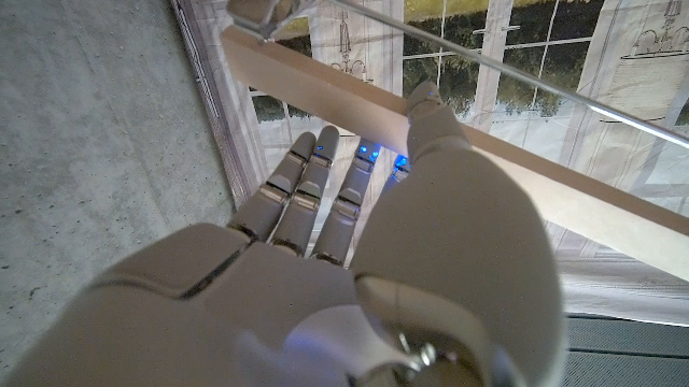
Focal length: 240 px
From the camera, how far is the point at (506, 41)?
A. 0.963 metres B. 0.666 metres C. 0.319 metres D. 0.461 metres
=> D
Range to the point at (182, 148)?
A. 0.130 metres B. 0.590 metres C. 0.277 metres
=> B
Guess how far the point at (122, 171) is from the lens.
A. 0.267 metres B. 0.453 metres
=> B
